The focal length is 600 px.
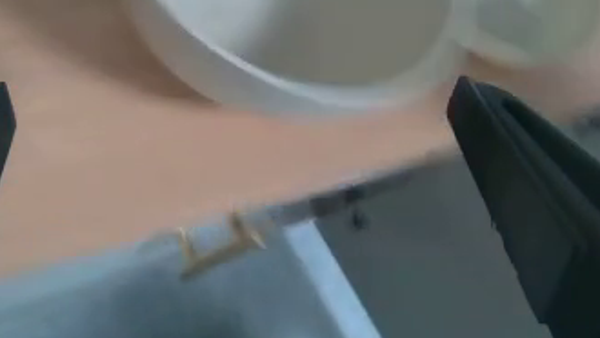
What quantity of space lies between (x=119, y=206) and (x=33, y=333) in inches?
29.44

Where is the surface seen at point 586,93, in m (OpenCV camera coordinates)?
(0.147, -0.040, 0.335)

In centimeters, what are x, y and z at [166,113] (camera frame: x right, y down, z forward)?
(-4.8, -2.0, 20.5)

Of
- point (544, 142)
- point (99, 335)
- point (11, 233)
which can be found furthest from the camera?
point (99, 335)

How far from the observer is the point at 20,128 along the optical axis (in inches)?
6.95

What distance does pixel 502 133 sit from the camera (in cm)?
11.8

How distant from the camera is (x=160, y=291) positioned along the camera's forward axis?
0.930 m

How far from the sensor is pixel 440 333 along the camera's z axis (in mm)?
893

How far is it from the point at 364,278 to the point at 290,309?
152 mm

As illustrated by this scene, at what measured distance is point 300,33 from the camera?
0.818 ft

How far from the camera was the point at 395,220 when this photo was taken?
0.885 meters

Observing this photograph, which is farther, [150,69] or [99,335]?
[99,335]

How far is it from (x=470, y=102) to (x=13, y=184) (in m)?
0.130

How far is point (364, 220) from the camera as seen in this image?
3.087 ft

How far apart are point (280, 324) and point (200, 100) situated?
864 mm

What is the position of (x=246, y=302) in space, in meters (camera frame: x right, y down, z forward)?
(-0.093, 0.223, 1.003)

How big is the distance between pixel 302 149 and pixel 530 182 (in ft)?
0.415

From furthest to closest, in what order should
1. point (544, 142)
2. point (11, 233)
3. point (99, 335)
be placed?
1. point (99, 335)
2. point (11, 233)
3. point (544, 142)

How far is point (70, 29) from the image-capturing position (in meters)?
0.197

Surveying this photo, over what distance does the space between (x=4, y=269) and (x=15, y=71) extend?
0.217 ft

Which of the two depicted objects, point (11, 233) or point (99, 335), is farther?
point (99, 335)

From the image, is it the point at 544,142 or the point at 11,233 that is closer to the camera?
the point at 544,142

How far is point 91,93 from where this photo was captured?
193mm
